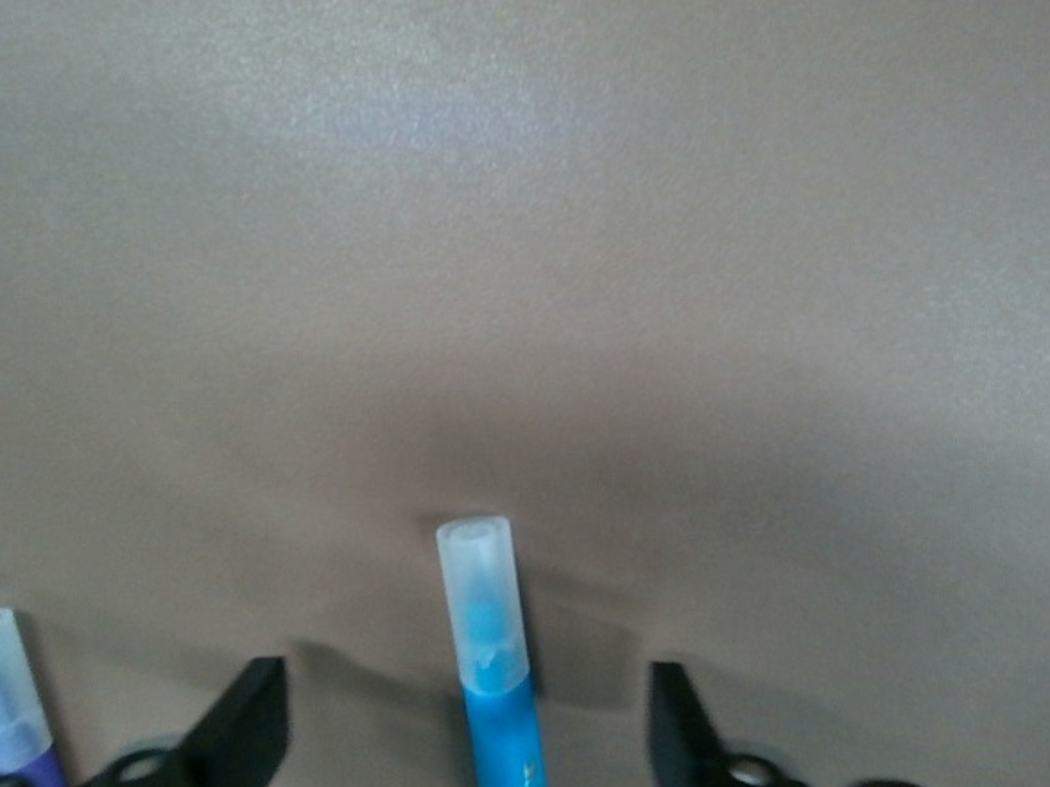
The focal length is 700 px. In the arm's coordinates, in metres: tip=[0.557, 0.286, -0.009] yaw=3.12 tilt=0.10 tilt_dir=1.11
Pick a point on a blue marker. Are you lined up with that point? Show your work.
Blue marker: pixel (495, 709)
Spot straight below the gripper: (474, 685)
Error right in the image ≈ 0.005 m
Error up in the image ≈ 0.002 m
Image right, in the arm's axes = (cos(yaw), sin(yaw)) = (cos(3.12), sin(3.12)) = (-1.000, 0.022)
Image up, in the arm's axes = (-sin(yaw), cos(yaw)) = (-0.022, -1.000)
Move = error right × image right + error up × image up = 0.005 × (-1.000, 0.022) + 0.002 × (-0.022, -1.000) = (-0.005, -0.002) m
Goal = tip + move = (0.557, 0.286) + (-0.005, -0.002) = (0.552, 0.284) m
Length of the move = √((-0.005)² + (-0.002)²) = 0.005 m
Lined up (within 0.02 m)? 0.005 < 0.02, so yes
